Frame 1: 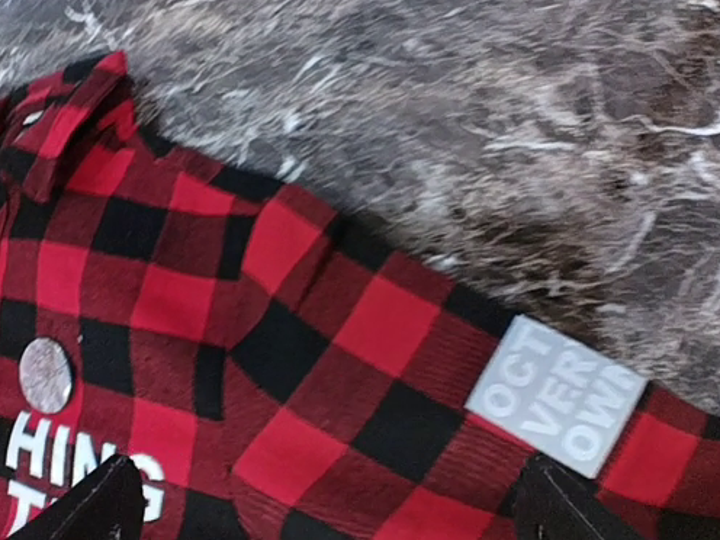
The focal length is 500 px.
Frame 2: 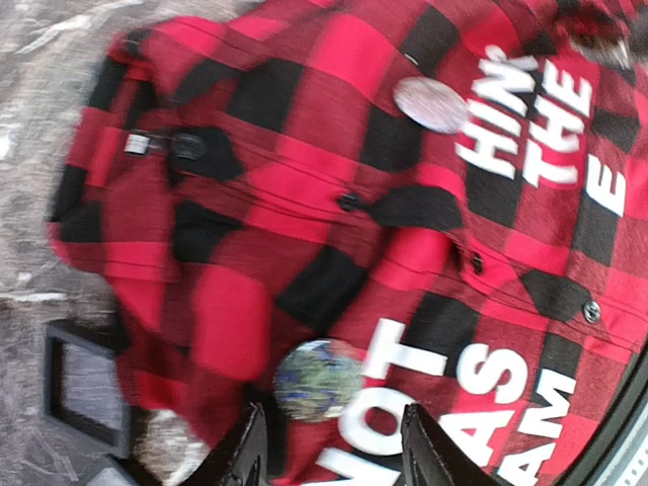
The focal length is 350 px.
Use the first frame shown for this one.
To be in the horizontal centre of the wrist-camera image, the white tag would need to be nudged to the left.
